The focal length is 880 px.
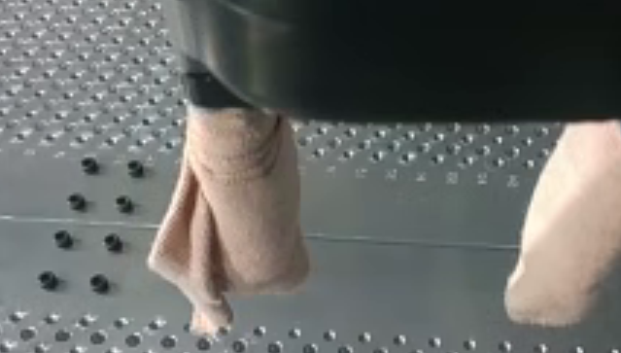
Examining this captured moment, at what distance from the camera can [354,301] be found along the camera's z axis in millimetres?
516

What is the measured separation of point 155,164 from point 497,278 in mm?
235

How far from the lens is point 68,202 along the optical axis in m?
0.57

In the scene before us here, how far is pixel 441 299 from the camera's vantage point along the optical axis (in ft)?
1.69

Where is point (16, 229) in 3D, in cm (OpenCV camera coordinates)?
(-18.2, 3.3, 56.3)

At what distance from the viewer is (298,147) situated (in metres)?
0.60

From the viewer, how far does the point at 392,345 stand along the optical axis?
496mm

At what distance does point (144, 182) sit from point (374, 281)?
0.17 m

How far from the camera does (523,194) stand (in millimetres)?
565

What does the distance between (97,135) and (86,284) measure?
0.402 ft

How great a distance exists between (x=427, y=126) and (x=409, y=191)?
59mm

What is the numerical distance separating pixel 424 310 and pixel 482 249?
59mm

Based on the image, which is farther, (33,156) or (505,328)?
(33,156)

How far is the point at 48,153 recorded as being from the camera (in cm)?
60.4

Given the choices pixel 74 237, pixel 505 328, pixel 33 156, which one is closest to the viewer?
pixel 505 328

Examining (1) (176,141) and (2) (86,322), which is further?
(1) (176,141)

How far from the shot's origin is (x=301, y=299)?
1.705 ft

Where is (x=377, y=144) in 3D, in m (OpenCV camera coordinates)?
(0.045, -0.022, 0.599)

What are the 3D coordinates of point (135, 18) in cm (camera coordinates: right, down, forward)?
(-13.3, -12.0, 69.3)

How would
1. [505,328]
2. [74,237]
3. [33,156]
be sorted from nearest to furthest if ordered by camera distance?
[505,328], [74,237], [33,156]

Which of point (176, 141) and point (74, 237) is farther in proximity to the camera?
point (176, 141)

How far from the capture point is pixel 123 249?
1.800 ft

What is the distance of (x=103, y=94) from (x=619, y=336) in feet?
1.26
